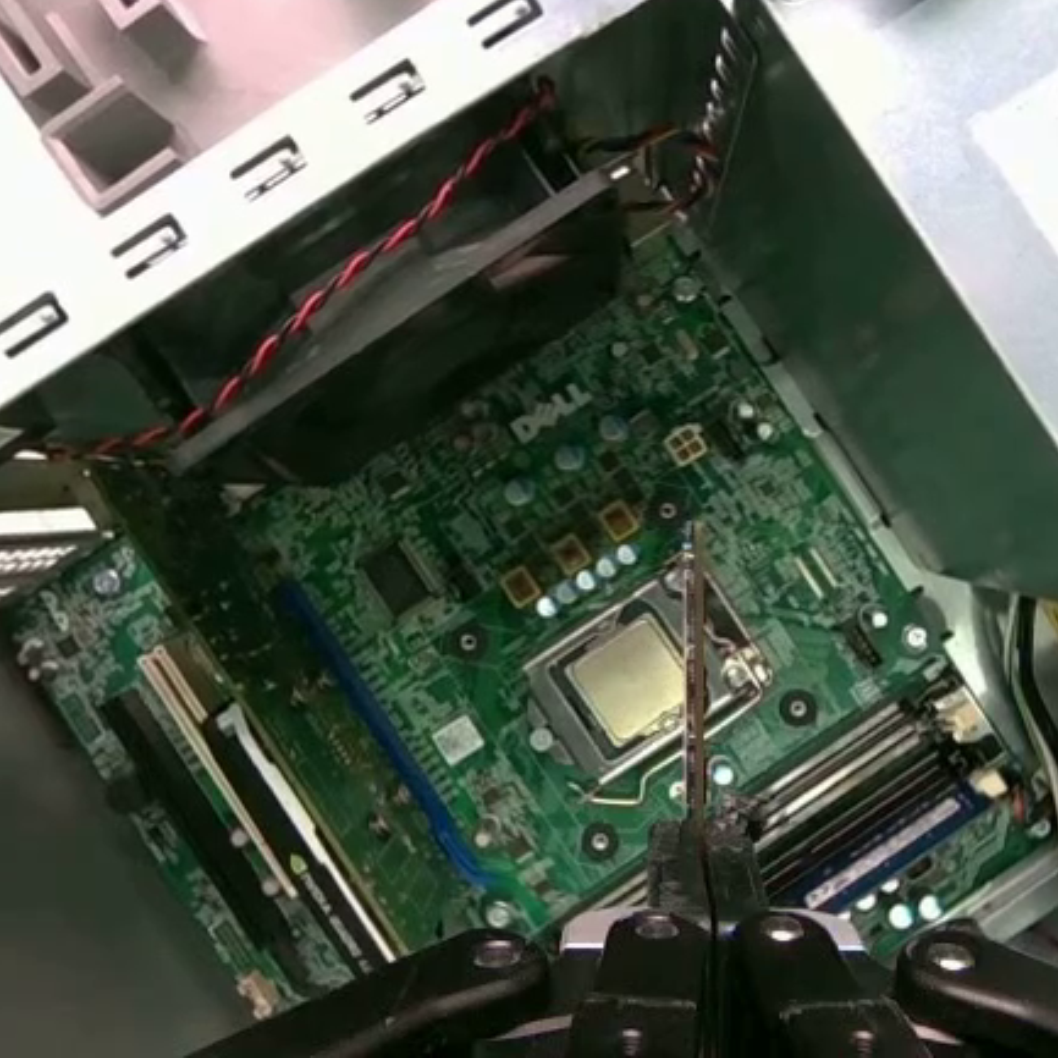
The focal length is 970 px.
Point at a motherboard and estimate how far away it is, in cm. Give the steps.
Location: (375, 704)
Edge pixels: (193, 910), (842, 483)
Apparent size = √((842 − 193)² + (910 − 483)²) = 777 px
True size ≈ 24.4 cm
Distance from the camera = focal length × true size / apparent size = 970 × 24.4 / 777 = 30.5 cm
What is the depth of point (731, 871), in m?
0.136
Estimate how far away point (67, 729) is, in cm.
30.1
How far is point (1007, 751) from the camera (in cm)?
30.7
